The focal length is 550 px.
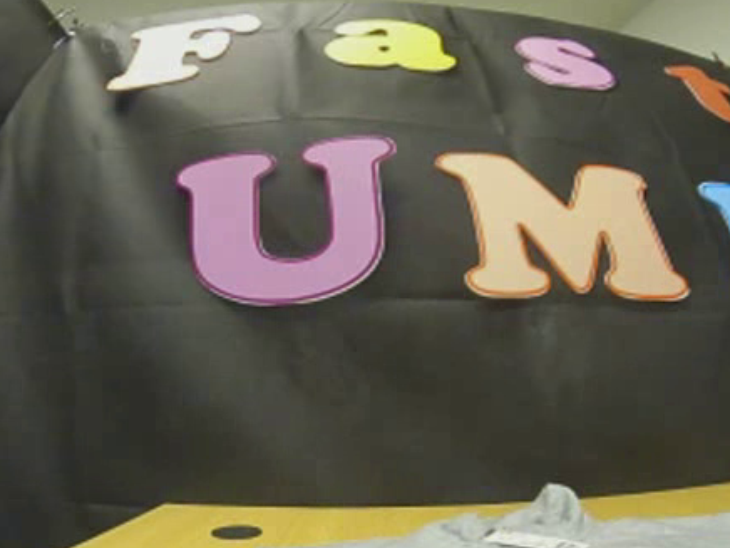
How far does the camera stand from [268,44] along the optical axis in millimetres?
820

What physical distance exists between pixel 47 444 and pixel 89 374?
0.121 metres

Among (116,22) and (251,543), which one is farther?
(116,22)

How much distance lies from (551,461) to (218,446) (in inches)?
17.14

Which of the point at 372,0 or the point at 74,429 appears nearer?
the point at 74,429

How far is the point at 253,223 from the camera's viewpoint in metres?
0.688

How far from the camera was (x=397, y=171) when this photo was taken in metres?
0.740

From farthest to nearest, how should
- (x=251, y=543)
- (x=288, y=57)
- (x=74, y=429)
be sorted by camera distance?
(x=288, y=57) → (x=74, y=429) → (x=251, y=543)

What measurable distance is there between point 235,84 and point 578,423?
0.743 m

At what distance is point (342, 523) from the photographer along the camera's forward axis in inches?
20.16

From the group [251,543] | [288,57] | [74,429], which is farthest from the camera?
[288,57]

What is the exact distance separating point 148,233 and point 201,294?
126mm

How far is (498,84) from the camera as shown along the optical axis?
84.2 cm

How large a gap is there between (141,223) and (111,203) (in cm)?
6.3

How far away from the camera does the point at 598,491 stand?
61.9 cm

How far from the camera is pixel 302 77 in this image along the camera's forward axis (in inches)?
31.14

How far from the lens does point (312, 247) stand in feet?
2.250

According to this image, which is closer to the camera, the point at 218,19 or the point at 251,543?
the point at 251,543

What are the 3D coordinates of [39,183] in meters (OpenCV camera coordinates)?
(-0.467, -0.182, 0.686)

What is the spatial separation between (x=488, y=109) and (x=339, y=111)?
23.5 centimetres

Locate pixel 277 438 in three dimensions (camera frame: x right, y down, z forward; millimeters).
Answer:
(-104, 221, 603)

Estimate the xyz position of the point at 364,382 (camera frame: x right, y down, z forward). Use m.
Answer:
(0.000, 0.149, 0.636)

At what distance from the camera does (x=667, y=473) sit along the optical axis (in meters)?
0.612
